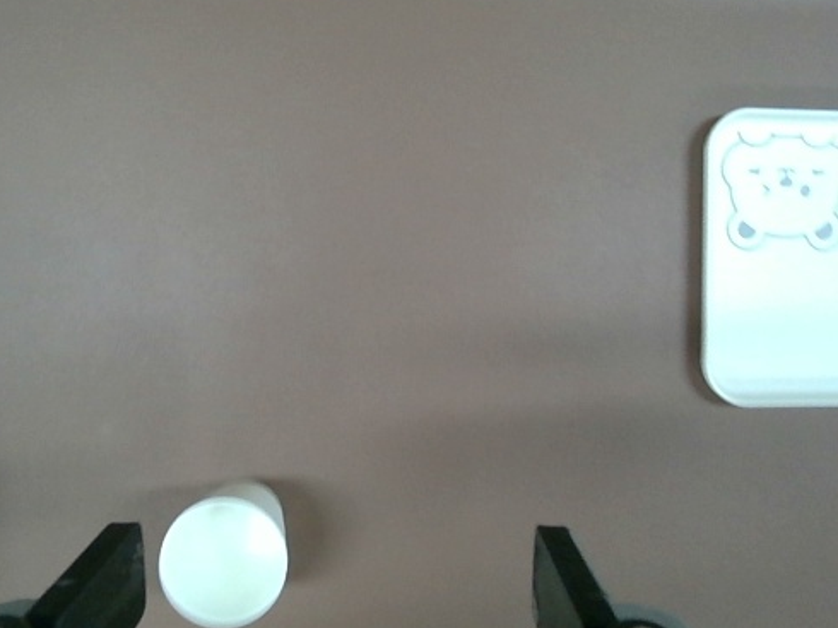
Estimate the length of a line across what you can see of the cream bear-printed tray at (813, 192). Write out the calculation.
Actual size ≈ 22.3 cm
Edges: (811, 112), (811, 404)
Apparent size = 404 - 112 = 292 px
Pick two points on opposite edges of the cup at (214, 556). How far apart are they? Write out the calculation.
Actual size ≈ 7.5 cm
Edges: (160, 563), (285, 549)
Apparent size = √((285 - 160)² + (563 - 549)²) = 126 px
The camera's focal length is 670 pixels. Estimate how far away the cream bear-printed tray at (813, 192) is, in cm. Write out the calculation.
Depth = focal length · actual size / apparent size = 670 · 22.3 / 292 = 51.2 cm
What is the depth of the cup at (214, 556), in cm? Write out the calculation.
Depth = focal length · actual size / apparent size = 670 · 7.5 / 126 = 39.9 cm
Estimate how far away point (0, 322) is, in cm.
46.9
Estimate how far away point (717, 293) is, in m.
0.50
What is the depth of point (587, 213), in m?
0.49
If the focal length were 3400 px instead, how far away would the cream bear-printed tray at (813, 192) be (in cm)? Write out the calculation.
Depth = focal length · actual size / apparent size = 3400 · 22.3 / 292 = 259.7 cm
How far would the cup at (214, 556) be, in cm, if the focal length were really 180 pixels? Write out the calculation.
Depth = focal length · actual size / apparent size = 180 · 7.5 / 126 = 10.7 cm
